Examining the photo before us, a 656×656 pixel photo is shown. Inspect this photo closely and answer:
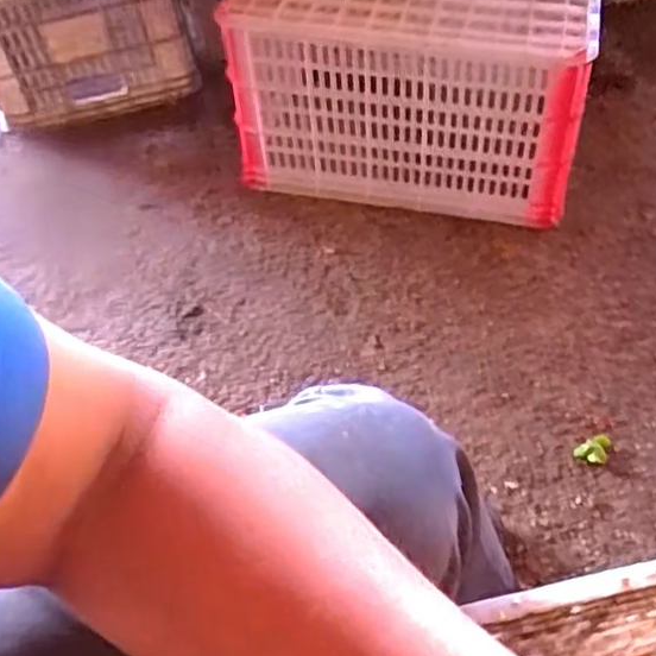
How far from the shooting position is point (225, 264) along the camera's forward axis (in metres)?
1.125

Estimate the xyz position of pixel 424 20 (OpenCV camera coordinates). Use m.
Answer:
(0.129, -0.410, 1.002)

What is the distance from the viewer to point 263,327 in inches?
41.15

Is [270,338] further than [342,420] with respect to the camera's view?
Yes

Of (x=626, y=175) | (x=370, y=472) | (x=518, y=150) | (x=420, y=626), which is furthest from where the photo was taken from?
(x=626, y=175)

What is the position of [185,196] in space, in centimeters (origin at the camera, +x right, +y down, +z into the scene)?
(-21.9, -20.5, 120.6)

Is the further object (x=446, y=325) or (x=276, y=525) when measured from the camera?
(x=446, y=325)

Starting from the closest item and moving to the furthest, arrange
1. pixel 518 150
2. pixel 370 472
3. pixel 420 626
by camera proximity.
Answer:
1. pixel 420 626
2. pixel 370 472
3. pixel 518 150

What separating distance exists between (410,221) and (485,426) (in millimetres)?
363

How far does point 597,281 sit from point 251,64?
0.566m

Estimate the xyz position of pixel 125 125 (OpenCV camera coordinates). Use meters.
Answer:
(-0.347, -0.350, 1.342)

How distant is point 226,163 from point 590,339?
625 mm

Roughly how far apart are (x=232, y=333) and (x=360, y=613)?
80.0cm

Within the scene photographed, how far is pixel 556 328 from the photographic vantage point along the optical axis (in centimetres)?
100.8

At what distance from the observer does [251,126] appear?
1.131 meters

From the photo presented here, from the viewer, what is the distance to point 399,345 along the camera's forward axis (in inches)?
39.91

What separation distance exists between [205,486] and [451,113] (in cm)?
86.3

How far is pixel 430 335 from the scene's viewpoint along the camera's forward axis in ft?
3.336

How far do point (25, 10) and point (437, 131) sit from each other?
0.663 metres

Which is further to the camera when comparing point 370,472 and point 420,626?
point 370,472

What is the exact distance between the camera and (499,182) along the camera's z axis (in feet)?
3.594

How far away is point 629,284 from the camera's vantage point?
1.040m

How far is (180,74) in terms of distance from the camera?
53.13 inches
